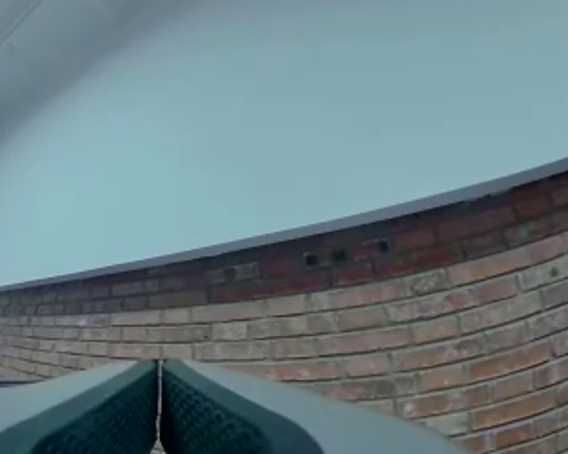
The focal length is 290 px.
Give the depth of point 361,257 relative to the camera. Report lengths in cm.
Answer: 79.6 cm
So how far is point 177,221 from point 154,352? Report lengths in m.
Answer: 0.441 m
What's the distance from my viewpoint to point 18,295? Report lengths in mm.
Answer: 1039 mm
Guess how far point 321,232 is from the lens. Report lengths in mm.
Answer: 839 mm
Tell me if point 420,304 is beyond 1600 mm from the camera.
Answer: No
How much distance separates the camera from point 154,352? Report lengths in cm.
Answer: 81.5 cm
